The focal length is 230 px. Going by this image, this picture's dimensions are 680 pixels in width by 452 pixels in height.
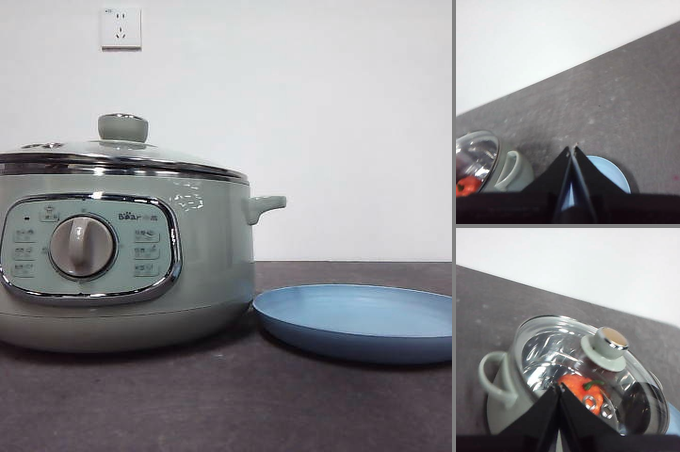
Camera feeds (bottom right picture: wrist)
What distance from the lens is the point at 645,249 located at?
2.706 feet

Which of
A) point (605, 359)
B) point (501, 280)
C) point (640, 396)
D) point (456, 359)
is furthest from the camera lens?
point (501, 280)

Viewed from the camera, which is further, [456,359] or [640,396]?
[456,359]

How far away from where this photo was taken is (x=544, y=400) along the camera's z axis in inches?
4.14

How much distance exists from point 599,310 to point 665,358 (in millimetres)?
285

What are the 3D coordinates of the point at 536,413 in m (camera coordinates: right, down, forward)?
(-0.013, 0.030, 0.093)

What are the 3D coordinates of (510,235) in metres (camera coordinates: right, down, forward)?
(-0.166, -0.302, 0.669)

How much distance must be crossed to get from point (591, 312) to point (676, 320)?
0.504m

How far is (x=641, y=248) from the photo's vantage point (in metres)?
0.817

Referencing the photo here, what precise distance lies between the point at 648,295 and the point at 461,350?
77.9 cm

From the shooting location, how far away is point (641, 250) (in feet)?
2.699

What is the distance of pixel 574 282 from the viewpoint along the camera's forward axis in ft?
2.741

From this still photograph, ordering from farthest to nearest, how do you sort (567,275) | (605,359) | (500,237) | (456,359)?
(567,275) → (500,237) → (456,359) → (605,359)

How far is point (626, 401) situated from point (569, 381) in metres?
0.107

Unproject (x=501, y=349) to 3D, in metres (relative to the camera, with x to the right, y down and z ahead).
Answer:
(-0.140, 0.021, 0.484)

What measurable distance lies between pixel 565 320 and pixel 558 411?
30.2 centimetres

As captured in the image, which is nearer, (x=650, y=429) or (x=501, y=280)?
(x=650, y=429)

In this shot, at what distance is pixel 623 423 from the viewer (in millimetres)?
385

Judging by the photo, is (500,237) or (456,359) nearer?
(456,359)

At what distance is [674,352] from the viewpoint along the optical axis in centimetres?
87.4

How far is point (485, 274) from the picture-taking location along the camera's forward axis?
2.352 feet

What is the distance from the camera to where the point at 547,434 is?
0.294ft

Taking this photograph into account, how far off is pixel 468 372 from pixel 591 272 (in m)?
0.579
